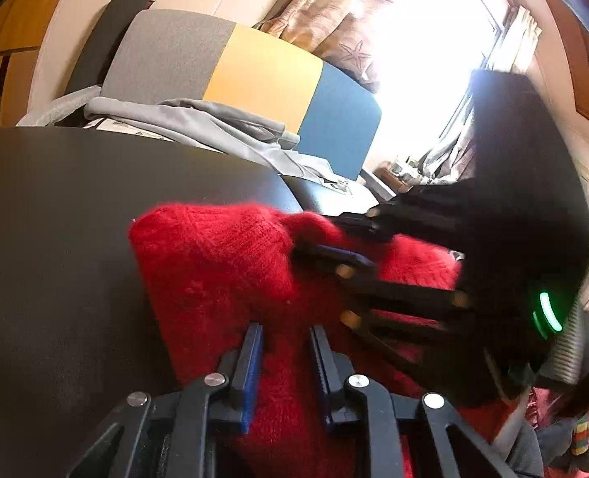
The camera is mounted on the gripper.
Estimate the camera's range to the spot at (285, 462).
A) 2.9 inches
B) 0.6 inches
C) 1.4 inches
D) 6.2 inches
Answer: A
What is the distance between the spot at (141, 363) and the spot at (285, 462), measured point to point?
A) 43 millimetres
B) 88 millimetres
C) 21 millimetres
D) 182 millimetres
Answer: B
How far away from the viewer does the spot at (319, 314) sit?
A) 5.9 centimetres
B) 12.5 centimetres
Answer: B
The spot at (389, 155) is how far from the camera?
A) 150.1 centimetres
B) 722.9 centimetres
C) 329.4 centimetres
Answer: A
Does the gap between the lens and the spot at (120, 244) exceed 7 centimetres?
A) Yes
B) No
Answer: A
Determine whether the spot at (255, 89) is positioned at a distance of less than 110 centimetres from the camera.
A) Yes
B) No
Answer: A
